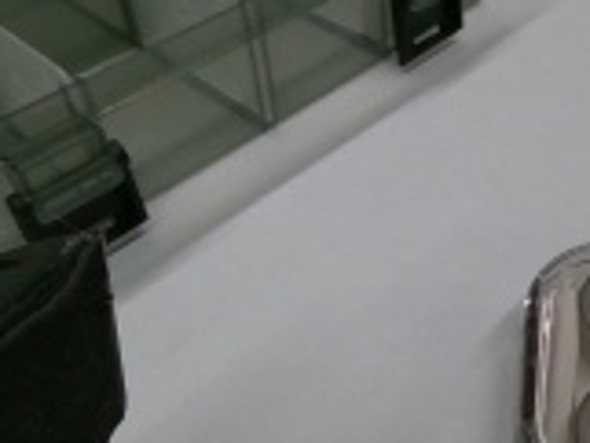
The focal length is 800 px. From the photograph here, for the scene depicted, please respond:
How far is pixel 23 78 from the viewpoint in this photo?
0.678 feet

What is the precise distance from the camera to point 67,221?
0.190 m

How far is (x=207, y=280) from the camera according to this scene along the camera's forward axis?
194mm

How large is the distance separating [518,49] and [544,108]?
1.25 inches

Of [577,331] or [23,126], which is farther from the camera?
[23,126]

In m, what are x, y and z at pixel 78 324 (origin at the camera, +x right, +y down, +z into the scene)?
(-0.021, 0.011, 0.086)

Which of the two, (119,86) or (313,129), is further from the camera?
(313,129)

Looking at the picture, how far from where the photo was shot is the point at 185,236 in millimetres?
206

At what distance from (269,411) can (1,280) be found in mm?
90

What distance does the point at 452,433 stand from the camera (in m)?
0.154

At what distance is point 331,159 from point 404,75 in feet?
0.147

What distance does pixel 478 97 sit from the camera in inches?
9.19

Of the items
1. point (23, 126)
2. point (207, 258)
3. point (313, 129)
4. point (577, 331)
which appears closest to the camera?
point (577, 331)

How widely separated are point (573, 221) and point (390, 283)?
5.0cm

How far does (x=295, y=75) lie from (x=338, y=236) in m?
0.053

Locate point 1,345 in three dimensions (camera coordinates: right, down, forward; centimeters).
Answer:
(-2.5, 1.1, 7.5)

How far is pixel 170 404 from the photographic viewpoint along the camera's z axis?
170 mm

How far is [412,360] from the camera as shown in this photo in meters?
0.168

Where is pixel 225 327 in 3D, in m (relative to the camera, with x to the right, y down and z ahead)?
(-0.015, 0.024, 0.182)

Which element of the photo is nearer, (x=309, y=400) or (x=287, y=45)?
(x=309, y=400)

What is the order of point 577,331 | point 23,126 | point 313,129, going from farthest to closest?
1. point 313,129
2. point 23,126
3. point 577,331

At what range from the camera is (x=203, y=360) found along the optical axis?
0.579 ft

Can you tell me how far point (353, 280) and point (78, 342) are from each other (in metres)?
0.107
